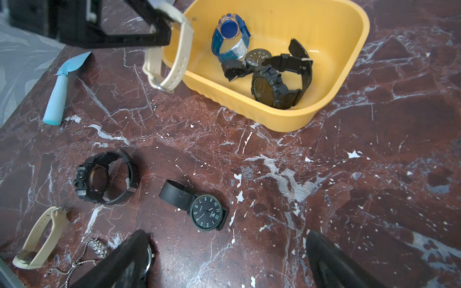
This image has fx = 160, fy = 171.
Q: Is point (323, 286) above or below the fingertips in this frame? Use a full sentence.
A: In the frame, point (323, 286) is below the fingertips.
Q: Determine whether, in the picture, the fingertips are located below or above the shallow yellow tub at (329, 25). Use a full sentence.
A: The fingertips appear below the shallow yellow tub at (329, 25) in the picture.
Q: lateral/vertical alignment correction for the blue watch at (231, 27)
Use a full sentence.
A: Aligning the claw with the blue watch at (231, 27) in the end effector's frame takes 0.008 m to the right and 0.133 m up.
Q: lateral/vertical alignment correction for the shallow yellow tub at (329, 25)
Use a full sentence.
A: Aligning the claw with the shallow yellow tub in the end effector's frame takes 0.135 m to the right and 0.124 m up.
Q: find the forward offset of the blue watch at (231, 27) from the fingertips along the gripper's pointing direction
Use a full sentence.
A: Looking down the gripper's axis, the fingertips are behind the blue watch at (231, 27) by 0.275 m.
